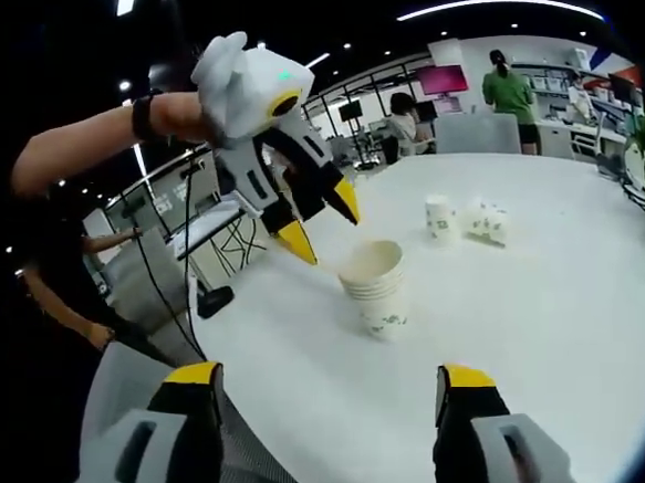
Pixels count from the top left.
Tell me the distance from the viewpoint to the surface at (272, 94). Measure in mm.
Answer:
The surface at (272, 94) sits about 123 mm away.
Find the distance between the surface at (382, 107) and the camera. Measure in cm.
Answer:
Somewhere near 454.0 cm.
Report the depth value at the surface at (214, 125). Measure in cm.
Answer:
About 14.6 cm from the camera.
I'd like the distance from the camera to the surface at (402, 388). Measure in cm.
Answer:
The surface at (402, 388) sits about 19.4 cm away.
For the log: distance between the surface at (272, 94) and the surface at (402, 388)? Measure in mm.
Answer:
It comes to 279 mm.
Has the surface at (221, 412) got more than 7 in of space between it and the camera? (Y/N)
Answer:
N
